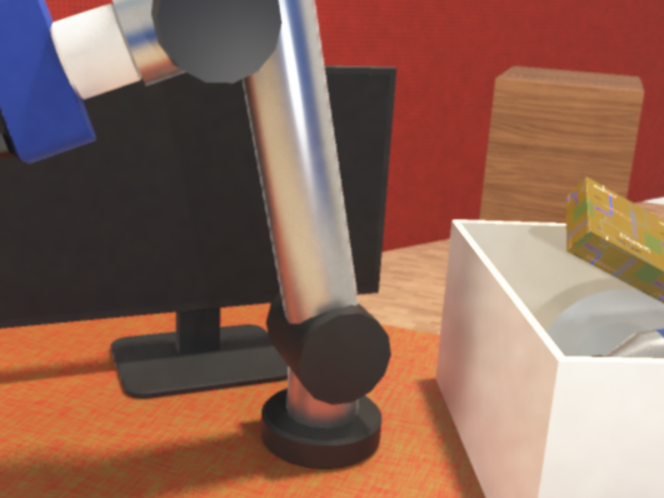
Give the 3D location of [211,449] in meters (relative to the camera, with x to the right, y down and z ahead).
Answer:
(-0.132, 0.220, 0.913)

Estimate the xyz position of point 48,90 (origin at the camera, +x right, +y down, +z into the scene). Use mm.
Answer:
(-237, -132, 688)

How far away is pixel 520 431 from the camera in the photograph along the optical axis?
2.469 ft

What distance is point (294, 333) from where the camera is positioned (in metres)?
0.86

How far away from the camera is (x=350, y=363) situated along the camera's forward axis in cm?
86.7

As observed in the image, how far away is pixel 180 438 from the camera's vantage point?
3.054ft

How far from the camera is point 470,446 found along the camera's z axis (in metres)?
0.92

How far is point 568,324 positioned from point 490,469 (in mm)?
230

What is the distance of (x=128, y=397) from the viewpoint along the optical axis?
39.87 inches

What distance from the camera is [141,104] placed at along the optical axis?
97.7cm

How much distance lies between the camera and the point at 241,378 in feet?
3.46

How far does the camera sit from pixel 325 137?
803 millimetres

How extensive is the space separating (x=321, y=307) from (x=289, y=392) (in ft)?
0.40

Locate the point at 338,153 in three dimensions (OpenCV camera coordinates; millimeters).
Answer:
(8, -126, 1092)
